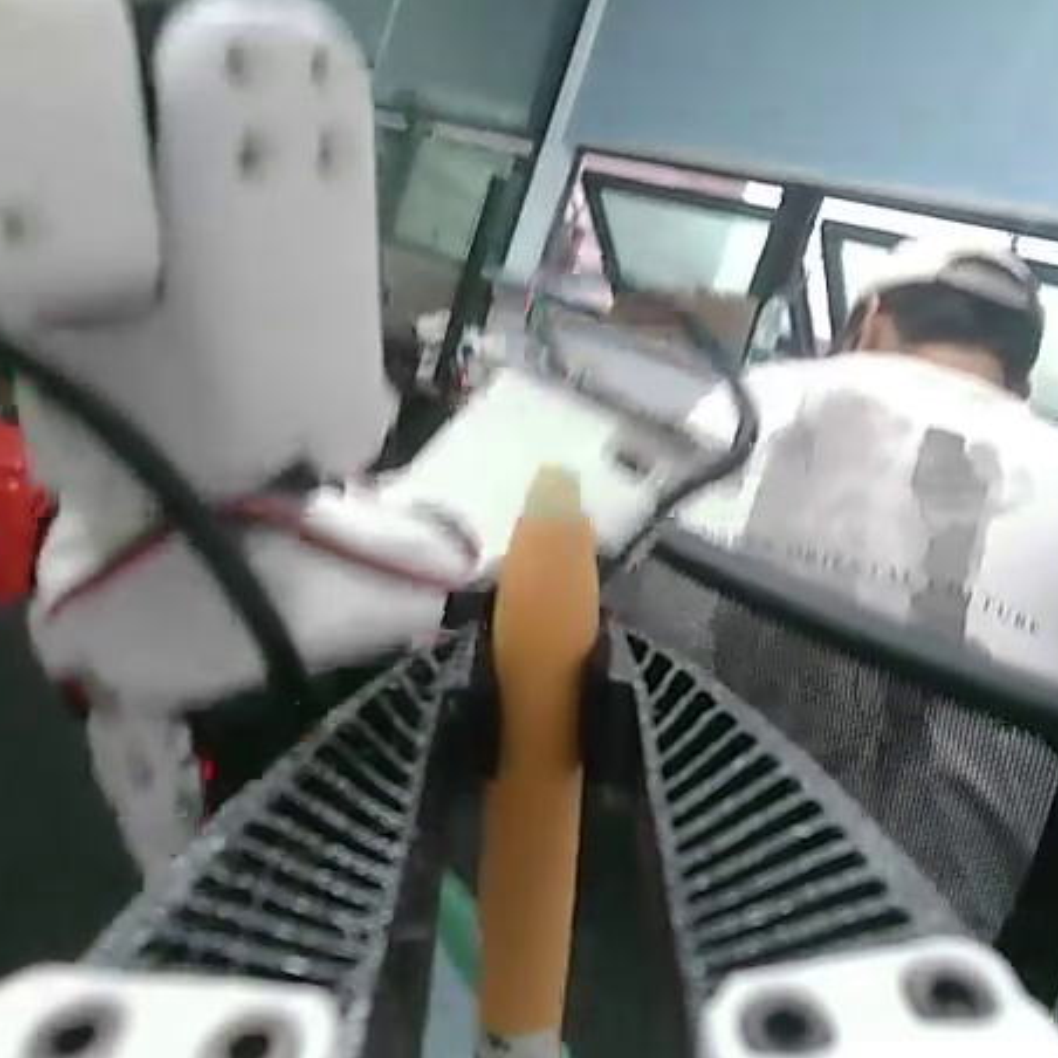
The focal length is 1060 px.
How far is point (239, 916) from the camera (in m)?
0.08
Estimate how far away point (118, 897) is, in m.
0.41
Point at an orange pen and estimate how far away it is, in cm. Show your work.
Location: (532, 895)
Endpoints: (495, 771), (584, 776)
Size in pixels = sqrt((584 - 495)**2 + (776 - 771)**2) = 89 px
True size ~ 1.1 cm
Depth = focal length * true size / size in pixels = 1060 * 1.1 / 89 = 13.1 cm
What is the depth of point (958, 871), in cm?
60.0
